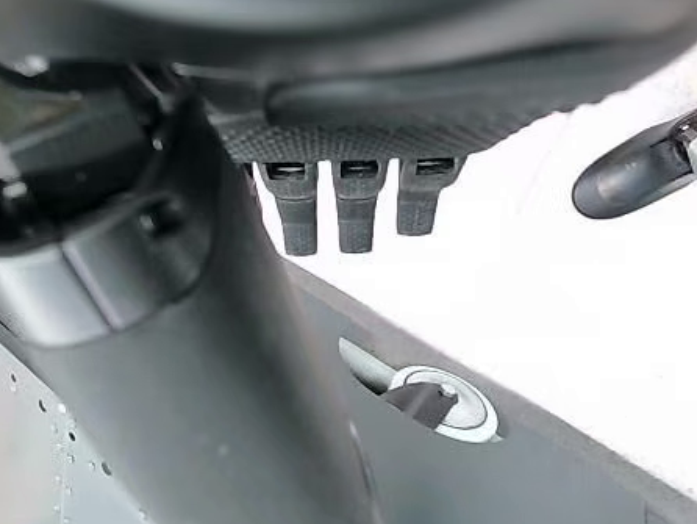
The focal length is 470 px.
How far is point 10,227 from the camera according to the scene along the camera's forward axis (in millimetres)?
50

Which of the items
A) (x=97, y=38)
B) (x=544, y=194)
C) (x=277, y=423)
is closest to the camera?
(x=97, y=38)

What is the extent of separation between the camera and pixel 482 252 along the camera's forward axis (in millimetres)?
595

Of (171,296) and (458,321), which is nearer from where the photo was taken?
(171,296)

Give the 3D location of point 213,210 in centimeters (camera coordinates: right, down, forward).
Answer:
(-1.8, -0.7, 6.0)

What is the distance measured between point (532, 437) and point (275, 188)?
1.870ft

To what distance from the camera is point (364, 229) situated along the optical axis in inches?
8.67

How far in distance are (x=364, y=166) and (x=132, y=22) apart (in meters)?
0.112

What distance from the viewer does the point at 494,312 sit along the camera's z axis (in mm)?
600

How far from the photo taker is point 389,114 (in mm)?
69

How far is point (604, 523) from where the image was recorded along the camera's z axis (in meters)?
0.517

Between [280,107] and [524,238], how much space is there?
0.551m

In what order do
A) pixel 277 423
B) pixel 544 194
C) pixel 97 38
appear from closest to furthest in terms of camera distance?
1. pixel 97 38
2. pixel 277 423
3. pixel 544 194

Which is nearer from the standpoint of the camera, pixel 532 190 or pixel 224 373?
pixel 224 373

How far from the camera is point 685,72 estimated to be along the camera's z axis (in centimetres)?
48.7

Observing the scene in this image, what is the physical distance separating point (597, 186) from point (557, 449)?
0.316 meters

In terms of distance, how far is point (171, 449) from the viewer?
0.208 feet

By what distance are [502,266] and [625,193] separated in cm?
14.0

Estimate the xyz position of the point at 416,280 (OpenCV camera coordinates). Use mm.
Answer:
(86, 25, 634)

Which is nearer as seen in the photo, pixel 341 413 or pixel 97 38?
pixel 97 38

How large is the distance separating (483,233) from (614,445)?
29.0cm

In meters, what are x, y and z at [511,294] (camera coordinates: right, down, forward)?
(0.192, 0.041, 0.588)

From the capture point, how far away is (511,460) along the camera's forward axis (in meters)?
0.553
